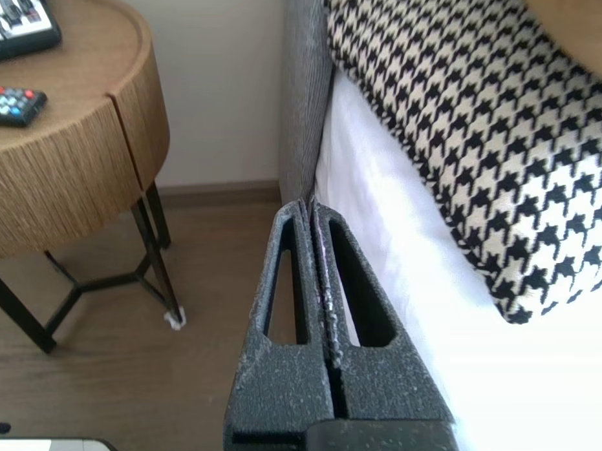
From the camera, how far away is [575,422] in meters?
0.290

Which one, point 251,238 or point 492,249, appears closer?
point 492,249

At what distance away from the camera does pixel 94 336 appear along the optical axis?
0.860 m

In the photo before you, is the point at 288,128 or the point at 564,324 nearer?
the point at 564,324

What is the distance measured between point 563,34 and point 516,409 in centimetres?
23.9

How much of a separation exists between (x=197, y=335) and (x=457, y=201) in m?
0.710

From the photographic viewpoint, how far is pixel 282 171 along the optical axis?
35.38 inches

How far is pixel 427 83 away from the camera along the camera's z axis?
36.1 centimetres

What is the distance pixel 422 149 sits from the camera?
34.7cm

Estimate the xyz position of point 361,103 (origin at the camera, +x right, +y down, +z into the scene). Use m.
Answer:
(0.065, -0.137, 0.475)

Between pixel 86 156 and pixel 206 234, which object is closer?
pixel 86 156

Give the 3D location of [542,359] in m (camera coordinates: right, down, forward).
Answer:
(0.169, 0.095, 0.307)

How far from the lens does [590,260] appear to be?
0.887ft

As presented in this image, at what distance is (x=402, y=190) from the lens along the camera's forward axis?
1.299 feet

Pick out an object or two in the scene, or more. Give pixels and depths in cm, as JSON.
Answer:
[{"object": "table", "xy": [64, 154], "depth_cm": 41.9}]

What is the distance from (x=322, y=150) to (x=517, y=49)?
337mm

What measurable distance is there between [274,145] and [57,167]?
654mm

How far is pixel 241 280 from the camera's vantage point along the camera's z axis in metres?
0.983
